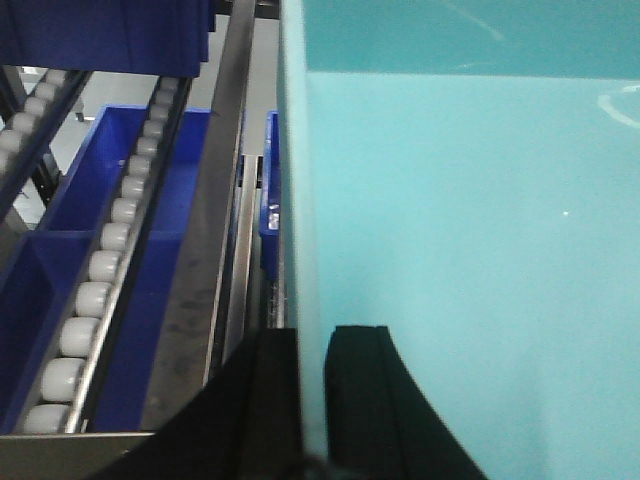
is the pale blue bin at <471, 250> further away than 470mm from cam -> no
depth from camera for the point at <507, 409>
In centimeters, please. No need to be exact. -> 18cm
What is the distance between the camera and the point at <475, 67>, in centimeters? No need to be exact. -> 22cm
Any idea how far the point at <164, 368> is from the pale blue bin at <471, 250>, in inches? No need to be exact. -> 8in
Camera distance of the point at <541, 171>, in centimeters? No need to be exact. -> 21cm
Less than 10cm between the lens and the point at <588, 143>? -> no
